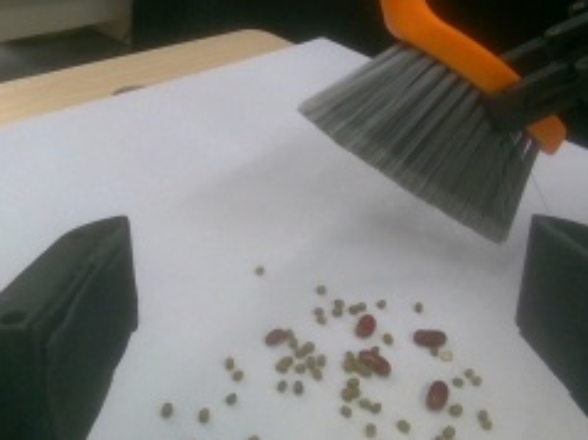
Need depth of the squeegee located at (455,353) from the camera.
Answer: No squeegee in this image
